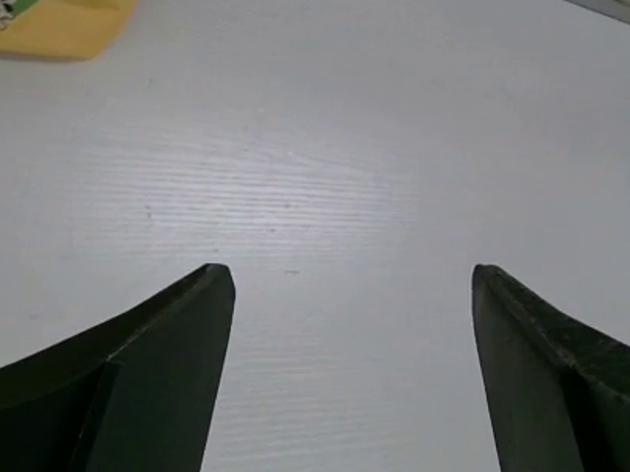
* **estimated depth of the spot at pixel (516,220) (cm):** 50.2
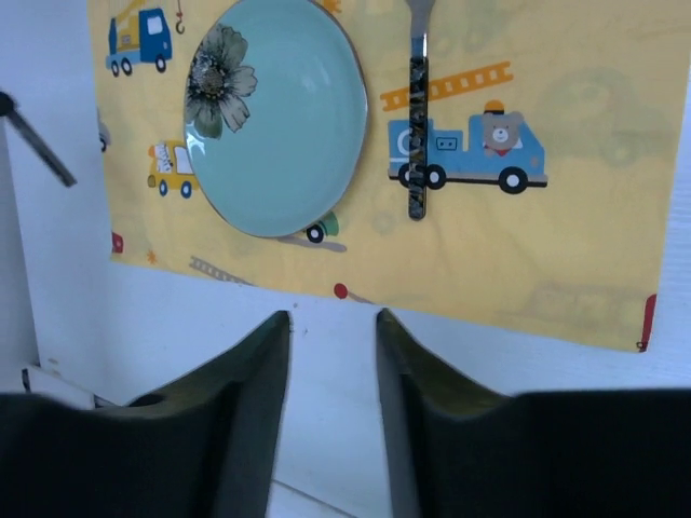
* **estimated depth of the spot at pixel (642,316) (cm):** 26.5
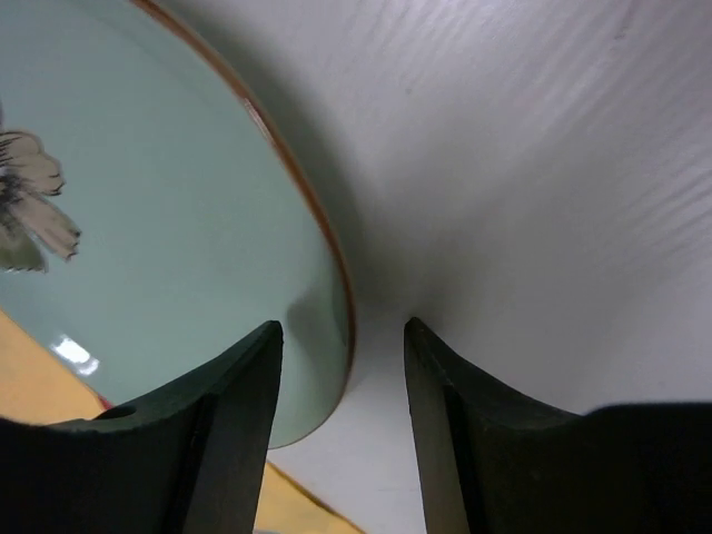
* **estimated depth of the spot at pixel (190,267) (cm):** 16.7
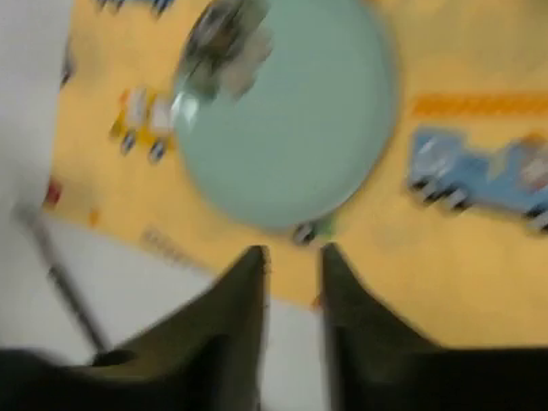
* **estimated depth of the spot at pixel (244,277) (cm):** 11.7
